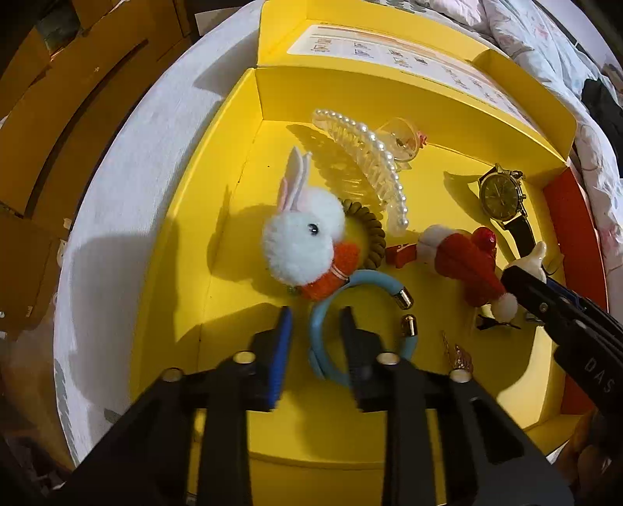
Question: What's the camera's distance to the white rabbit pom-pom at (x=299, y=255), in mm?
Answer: 86 mm

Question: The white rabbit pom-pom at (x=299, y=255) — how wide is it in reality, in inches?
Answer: 1.0 in

